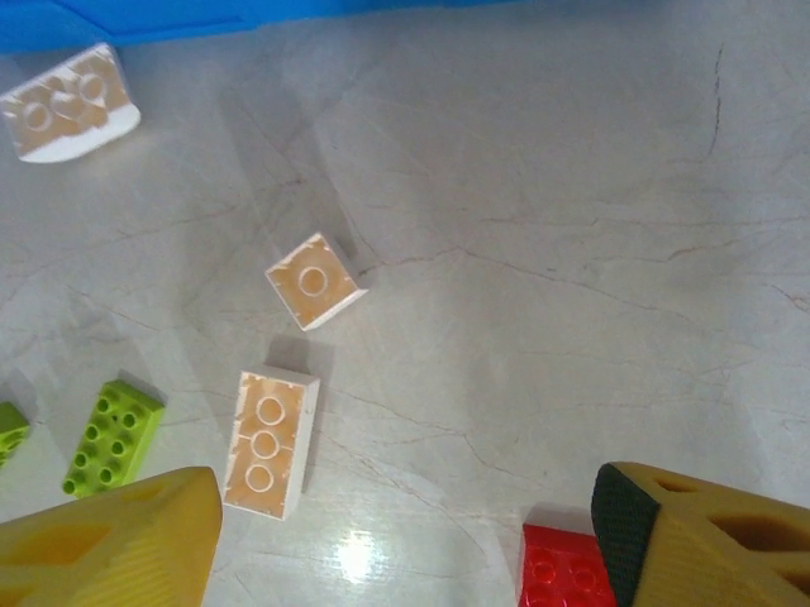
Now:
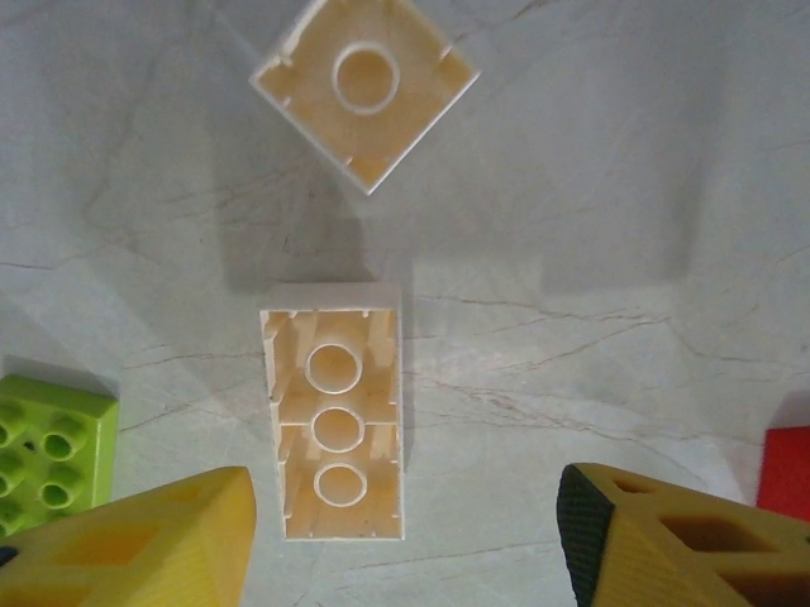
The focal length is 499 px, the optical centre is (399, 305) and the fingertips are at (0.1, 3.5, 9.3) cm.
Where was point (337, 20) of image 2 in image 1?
[307, 255]
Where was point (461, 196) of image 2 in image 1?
[361, 341]
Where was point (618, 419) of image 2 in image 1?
[432, 492]
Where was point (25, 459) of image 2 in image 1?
[110, 425]
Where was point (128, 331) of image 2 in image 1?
[182, 371]
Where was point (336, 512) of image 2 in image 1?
[253, 494]
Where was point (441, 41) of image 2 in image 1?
[345, 273]
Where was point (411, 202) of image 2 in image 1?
[337, 340]
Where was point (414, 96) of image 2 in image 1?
[331, 293]
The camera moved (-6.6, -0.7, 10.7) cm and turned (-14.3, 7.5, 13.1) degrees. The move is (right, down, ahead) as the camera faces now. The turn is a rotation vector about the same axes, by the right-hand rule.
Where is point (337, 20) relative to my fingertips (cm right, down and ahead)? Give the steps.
In image 1: (307, 255)
Lens distortion: small
Without the rotation = (307, 255) rotated by (14.3, -7.5, -13.1) degrees = (206, 153)
Parallax in y = 153 - 20 = 133 px
Pixels from centre = 153 - 305 = -152 px
Depth = (focal length · move down - pixels from centre · move ahead) / parallax = (499 · (-0.7) - (-152) · 10.7) / 133 = (-349.3 - (-1626.4)) / 133 = 1277.1 / 133 = 9.6 cm
Right of the camera = (x - centre x) · depth / focal length = (337 - 399) · 9.6 / 499 = -1.2 cm
Down from the camera = (y - centre y) · depth / focal length = (20 - 305) · 9.6 / 499 = -5.5 cm
Offset = (right, down, depth) - fingertips = (-1.2, -5.5, 9.6) - (0.1, 3.5, 9.3) = (-1.3, -9.0, 0.3) cm
Would the fingertips close on that exact spot? no
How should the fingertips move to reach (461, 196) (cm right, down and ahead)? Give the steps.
In image 1: (361, 341)
Lens distortion: small
Without the rotation = (361, 341) rotated by (14.3, -7.5, -13.1) degrees = (289, 232)
Parallax in x = 289 - 461 = -172 px
Pixels from centre = 289 - 399 = -110 px
Depth = (focal length · move right - pixels from centre · move ahead) / parallax = (499 · (-6.6) - (-110) · 10.7) / (-172) = (-3293.4 - (-1177)) / (-172) = -2116.4 / (-172) = 12.3 cm
Right of the camera = (x - centre x) · depth / focal length = (461 - 399) · 12.3 / 499 = 1.5 cm
Down from the camera = (y - centre y) · depth / focal length = (196 - 305) · 12.3 / 499 = -2.7 cm
Offset = (right, down, depth) - fingertips = (1.5, -2.7, 12.3) - (0.1, 3.5, 9.3) = (1.4, -6.2, 3.0) cm
Would the fingertips close on that exact spot? no
